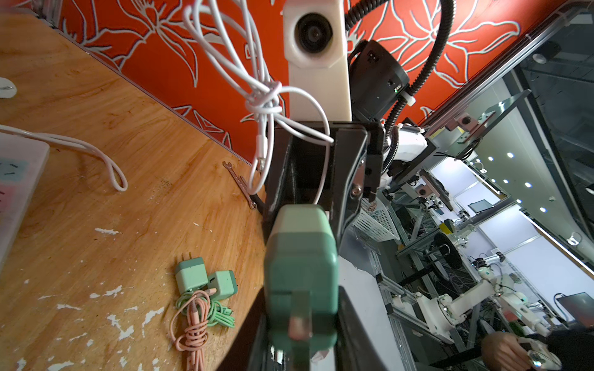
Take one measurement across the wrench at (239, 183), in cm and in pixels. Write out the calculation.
Real size ≈ 16.0 cm
Endpoints: (226, 162), (255, 208)
Size in the image = √((255 − 226)² + (208 − 162)²) = 54 px
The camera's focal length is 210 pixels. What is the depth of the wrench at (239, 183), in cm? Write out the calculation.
Depth = focal length × real size / size in the image = 210 × 16.0 / 54 = 62.2 cm
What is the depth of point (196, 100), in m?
0.68
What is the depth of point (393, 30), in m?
0.58
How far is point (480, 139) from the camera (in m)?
0.53
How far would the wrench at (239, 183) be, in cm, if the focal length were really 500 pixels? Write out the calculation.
Depth = focal length × real size / size in the image = 500 × 16.0 / 54 = 148.1 cm
